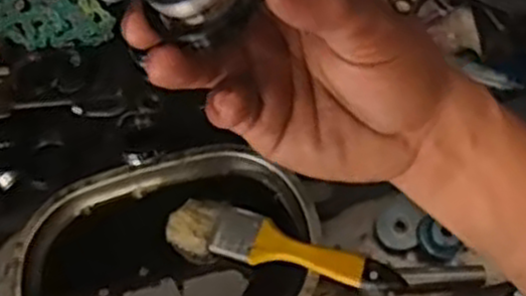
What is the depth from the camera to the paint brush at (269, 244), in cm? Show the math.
Edges: (164, 234), (403, 278)
Physical size across the line of sight ≈ 17.6 cm
Apparent size = √((403 − 164)² + (278 − 234)²) = 243 px
Focal length ≈ 790 px
Distance from the camera = focal length × physical size ÷ apparent size = 790 × 17.6 ÷ 243 = 57.2 cm
